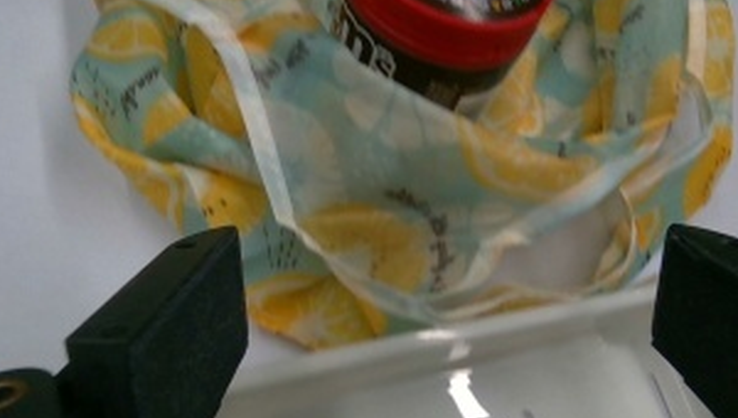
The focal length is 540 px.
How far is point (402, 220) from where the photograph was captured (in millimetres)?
164

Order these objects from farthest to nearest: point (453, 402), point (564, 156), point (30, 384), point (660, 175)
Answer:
point (660, 175)
point (453, 402)
point (564, 156)
point (30, 384)

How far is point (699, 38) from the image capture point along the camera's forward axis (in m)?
0.237

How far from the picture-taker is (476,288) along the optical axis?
0.162 metres

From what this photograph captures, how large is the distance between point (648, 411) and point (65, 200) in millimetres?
212

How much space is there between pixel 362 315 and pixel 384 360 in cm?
2.9

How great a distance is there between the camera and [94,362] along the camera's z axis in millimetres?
62

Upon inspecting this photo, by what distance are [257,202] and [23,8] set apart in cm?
12.2

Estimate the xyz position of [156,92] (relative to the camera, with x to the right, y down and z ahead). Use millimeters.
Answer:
(-58, -32, 151)

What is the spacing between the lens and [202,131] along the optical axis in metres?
0.152

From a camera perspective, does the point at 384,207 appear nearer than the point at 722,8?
Yes

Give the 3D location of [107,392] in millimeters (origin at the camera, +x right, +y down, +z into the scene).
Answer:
(-30, 21, 62)

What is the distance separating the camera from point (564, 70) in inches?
10.17

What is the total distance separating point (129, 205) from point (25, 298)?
39mm

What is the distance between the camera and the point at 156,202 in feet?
0.531

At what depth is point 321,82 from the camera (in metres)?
0.149

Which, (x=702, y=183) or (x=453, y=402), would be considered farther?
(x=702, y=183)

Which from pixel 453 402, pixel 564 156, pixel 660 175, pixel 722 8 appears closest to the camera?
pixel 564 156

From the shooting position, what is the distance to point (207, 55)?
15.9 cm

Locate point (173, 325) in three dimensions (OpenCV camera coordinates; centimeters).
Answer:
(-2.5, 1.5, 7.1)

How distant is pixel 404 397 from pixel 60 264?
0.112 metres

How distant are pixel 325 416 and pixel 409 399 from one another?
0.089 ft

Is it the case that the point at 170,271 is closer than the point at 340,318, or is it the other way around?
the point at 170,271
